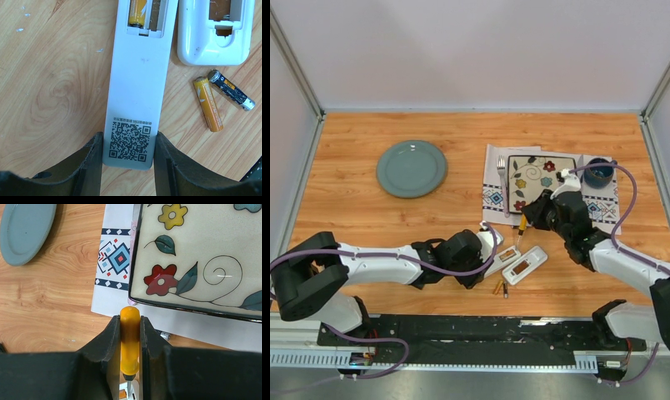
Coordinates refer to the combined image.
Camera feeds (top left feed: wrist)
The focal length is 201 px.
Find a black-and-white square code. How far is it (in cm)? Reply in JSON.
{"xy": [130, 142], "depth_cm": 12.1}
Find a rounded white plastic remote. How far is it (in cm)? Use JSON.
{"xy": [214, 41], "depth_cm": 12.6}
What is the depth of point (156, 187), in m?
0.04
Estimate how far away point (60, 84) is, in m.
0.14
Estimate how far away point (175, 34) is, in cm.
14.4
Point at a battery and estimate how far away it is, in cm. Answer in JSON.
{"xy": [137, 11], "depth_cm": 11.4}
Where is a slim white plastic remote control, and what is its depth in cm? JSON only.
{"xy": [137, 92], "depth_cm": 12.3}
